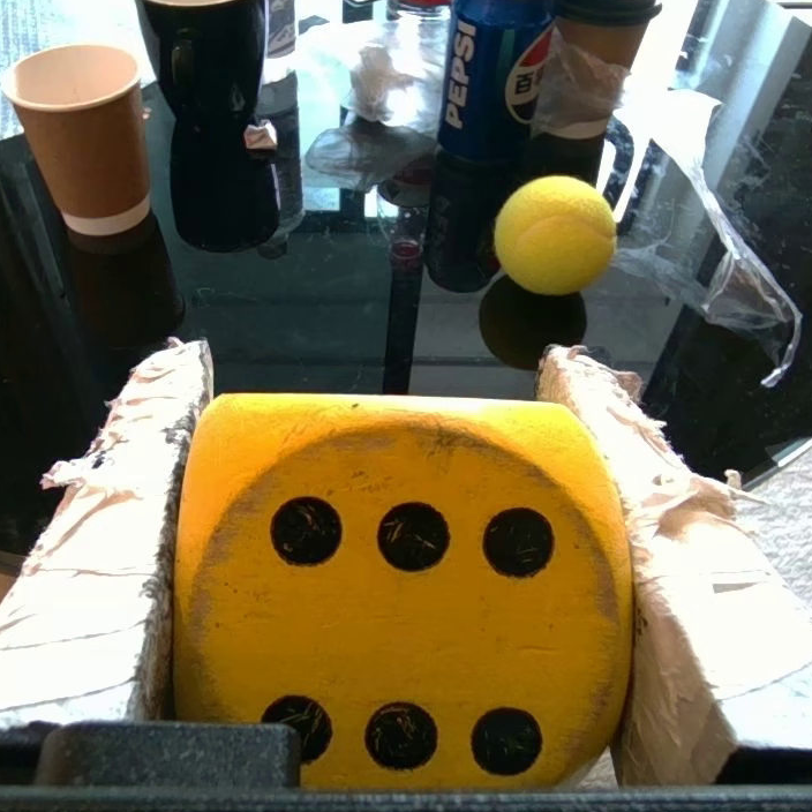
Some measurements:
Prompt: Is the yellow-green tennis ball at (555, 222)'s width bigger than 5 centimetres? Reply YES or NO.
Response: YES

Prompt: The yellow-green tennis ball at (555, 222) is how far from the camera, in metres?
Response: 0.39

